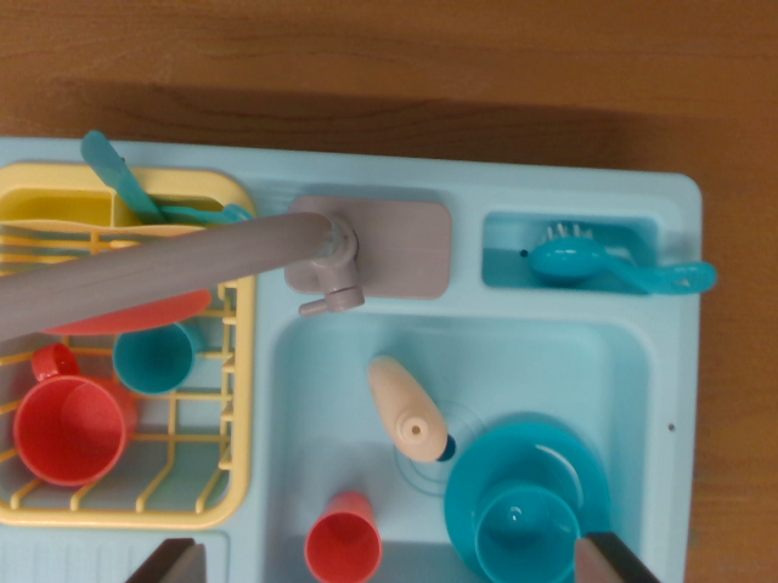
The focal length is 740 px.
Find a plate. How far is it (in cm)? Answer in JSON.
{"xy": [473, 476], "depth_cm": 43.5}
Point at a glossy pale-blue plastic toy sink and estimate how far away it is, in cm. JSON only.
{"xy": [663, 366], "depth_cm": 39.0}
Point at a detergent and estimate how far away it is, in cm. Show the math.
Position in the image: (404, 407)
Opposite edges: (384, 426), (430, 397)
Apparent span = sqrt((430 - 384)^2 + (426 - 397)^2) = 54 px
Real span: about 2.9 cm
Distance from the camera = focal length * real span / apparent span = 740 * 2.9 / 54 = 39.7 cm
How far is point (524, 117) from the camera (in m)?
0.492
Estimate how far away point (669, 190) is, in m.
0.394
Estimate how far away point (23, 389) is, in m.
0.415
